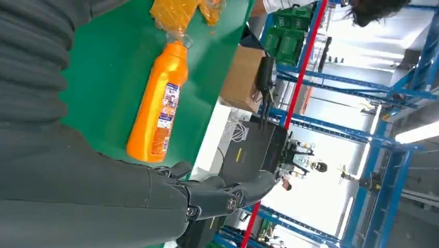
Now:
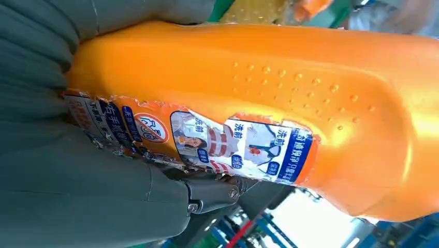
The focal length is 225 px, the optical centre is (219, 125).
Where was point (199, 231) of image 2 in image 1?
[205, 229]
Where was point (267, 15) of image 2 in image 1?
[189, 2]
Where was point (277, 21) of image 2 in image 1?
[200, 6]
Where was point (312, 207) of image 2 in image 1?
[303, 185]
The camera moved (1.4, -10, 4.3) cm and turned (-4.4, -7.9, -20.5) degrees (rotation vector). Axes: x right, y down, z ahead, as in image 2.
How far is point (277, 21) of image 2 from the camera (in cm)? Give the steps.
In image 1: (200, 6)
Lens distortion: small
Corrected for the turn = (200, 6) rotated by (4.4, 7.9, 20.5) degrees = (279, -12)
Shift in y = -12 - 21 = -33 px
Pixels from centre = -12 - 125 = -137 px
Depth = (focal length · move down - pixels from centre · move ahead) / shift = (225 · (-10) - (-137) · 4.3) / (-33) = (-2250 - (-589.1)) / (-33) = -1660.9 / (-33) = 50.3 cm
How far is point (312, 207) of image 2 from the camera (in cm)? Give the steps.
In image 1: (303, 185)
Lens distortion: small
Corrected for the turn = (303, 185) rotated by (4.4, 7.9, 20.5) degrees = (312, 202)
Shift in y = 202 - 207 = -5 px, too small to triangulate
Depth by eye ≈ 435.3 cm
